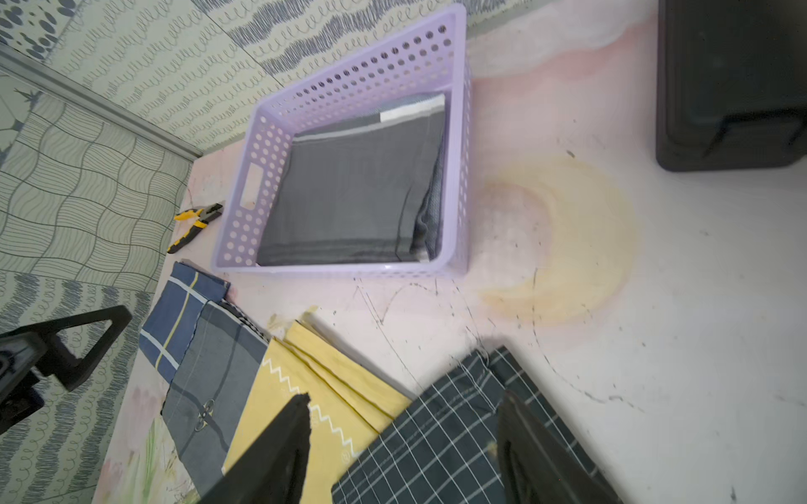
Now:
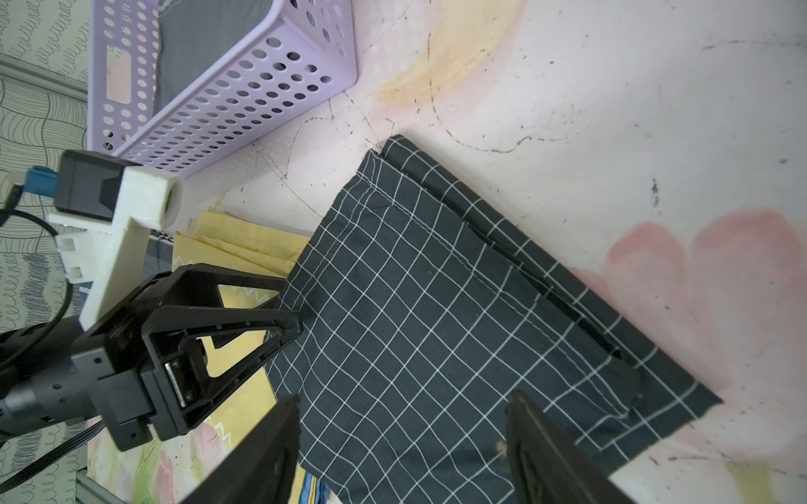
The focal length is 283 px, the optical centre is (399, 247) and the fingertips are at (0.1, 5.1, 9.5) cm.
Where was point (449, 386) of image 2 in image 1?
out of view
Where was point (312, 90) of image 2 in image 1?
[428, 275]
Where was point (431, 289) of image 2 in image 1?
out of view
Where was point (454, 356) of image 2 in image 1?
out of view
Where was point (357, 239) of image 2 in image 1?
[453, 425]
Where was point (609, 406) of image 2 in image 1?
out of view
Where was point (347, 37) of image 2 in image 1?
[464, 241]
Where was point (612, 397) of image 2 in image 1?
out of view
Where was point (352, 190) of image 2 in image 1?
[455, 381]
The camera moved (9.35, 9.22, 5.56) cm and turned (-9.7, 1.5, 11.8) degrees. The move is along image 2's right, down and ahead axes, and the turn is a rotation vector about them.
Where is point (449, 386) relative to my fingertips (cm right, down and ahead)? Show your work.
In image 1: out of view, so can't triangulate
Estimated depth ≈ 17.8 cm
Right of the camera ≈ 3.1 cm
Down from the camera ≈ 8.2 cm
Offset = (right, down, depth) - fingertips = (3.1, 8.2, 17.8) - (0.1, 5.1, 9.5) = (3.0, 3.1, 8.3) cm
Is that point where the fingertips would close? no
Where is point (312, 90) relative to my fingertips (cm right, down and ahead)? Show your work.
In image 1: (428, 275)
Lens distortion: small, but non-square pixels can throw off triangulation
Estimated depth ≈ 23.2 cm
Right of the camera ≈ -7.1 cm
Down from the camera ≈ -12.0 cm
Offset = (right, down, depth) - fingertips = (-7.1, -12.0, 23.2) - (0.1, 5.1, 9.5) = (-7.2, -17.1, 13.7) cm
Is that point where the fingertips would close? no
